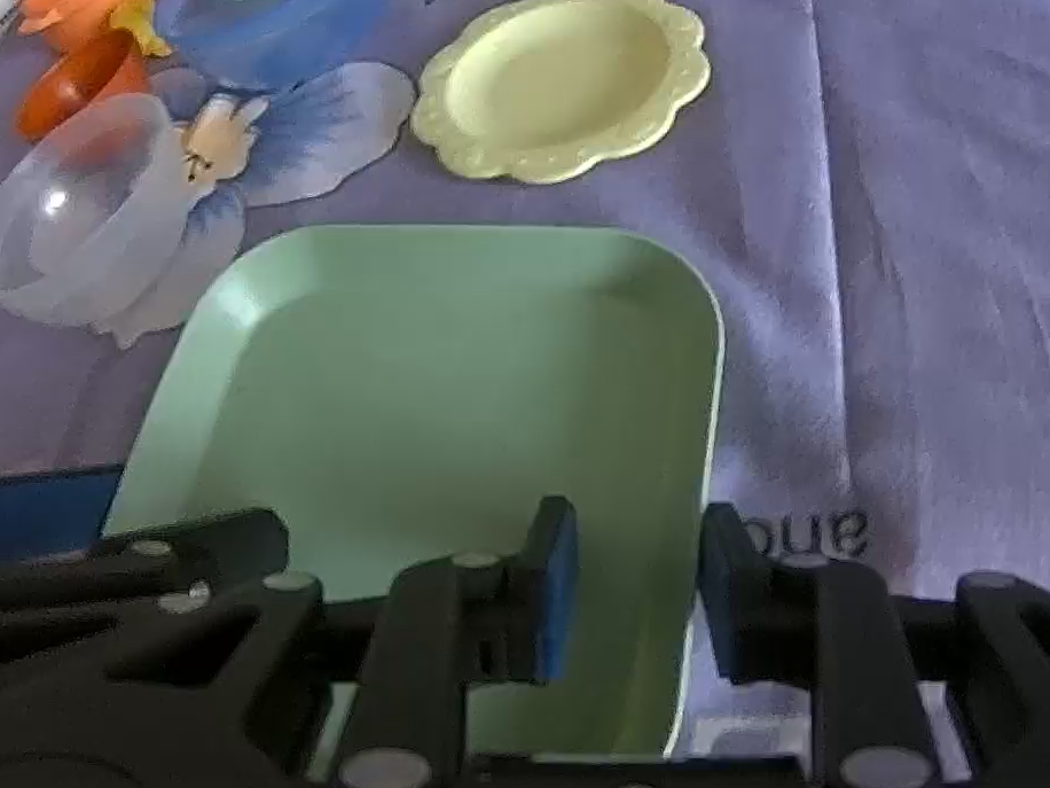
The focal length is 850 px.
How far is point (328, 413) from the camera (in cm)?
18.7
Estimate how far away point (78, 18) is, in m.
0.361
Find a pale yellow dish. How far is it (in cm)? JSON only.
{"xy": [572, 78], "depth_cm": 27.3}
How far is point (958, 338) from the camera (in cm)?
19.3
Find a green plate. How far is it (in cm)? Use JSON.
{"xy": [393, 389], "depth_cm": 18.8}
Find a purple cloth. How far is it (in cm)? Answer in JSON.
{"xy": [909, 156], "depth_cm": 22.9}
